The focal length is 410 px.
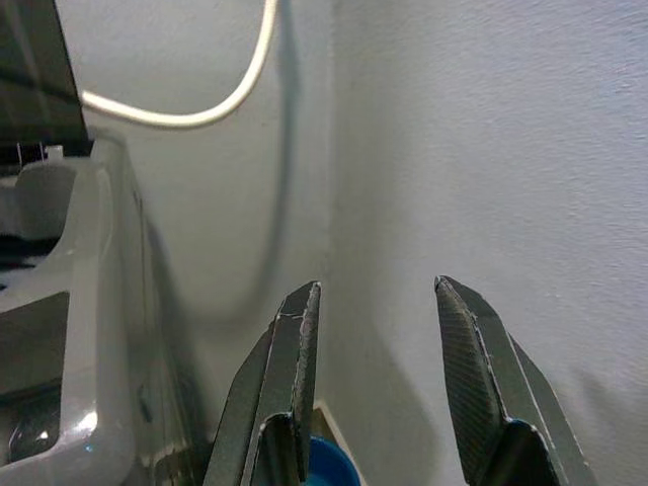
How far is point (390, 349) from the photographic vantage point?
657 mm

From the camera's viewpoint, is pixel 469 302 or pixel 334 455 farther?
pixel 334 455

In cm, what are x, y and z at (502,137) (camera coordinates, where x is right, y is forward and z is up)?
(15.8, 37.4, 9.3)

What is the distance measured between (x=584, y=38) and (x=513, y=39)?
0.066m

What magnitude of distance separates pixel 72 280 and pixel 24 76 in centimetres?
28.3

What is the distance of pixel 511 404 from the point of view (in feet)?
0.231

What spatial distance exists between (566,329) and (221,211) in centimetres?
56.0

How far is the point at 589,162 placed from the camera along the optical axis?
303mm

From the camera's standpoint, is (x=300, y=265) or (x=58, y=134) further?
(x=300, y=265)

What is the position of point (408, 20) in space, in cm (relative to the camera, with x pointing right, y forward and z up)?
(9.3, 47.7, 25.3)

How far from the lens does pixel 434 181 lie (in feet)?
1.570

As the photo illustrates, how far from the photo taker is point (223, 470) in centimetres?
6.6

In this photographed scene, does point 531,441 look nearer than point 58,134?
Yes

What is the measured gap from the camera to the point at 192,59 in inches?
23.58

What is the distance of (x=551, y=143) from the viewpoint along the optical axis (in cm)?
33.0

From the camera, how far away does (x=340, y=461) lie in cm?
89.0

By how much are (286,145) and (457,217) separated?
37.1 cm

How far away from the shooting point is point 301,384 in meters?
0.076

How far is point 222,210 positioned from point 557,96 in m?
0.551

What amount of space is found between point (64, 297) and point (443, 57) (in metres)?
0.406

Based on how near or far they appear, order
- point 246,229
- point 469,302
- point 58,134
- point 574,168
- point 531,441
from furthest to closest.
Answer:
1. point 246,229
2. point 58,134
3. point 574,168
4. point 469,302
5. point 531,441

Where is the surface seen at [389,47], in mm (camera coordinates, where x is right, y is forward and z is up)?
(77, 522, 244)

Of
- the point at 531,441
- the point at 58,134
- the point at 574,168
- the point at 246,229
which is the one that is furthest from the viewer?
the point at 246,229
